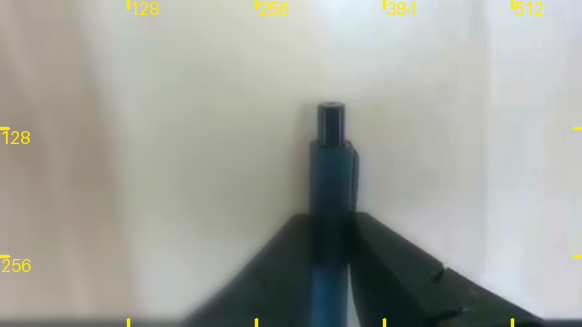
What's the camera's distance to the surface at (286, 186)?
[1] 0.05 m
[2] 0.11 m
2
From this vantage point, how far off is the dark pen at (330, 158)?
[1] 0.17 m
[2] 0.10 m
2
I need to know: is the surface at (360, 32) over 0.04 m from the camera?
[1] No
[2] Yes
2
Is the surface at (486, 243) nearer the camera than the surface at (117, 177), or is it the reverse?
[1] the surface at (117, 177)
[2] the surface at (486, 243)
1
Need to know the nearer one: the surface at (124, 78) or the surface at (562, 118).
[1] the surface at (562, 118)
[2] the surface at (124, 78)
2
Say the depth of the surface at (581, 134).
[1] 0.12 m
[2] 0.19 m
1
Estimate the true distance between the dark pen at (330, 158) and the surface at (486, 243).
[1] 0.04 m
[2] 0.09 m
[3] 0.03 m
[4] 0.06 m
4
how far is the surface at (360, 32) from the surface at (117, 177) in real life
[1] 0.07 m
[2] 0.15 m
1
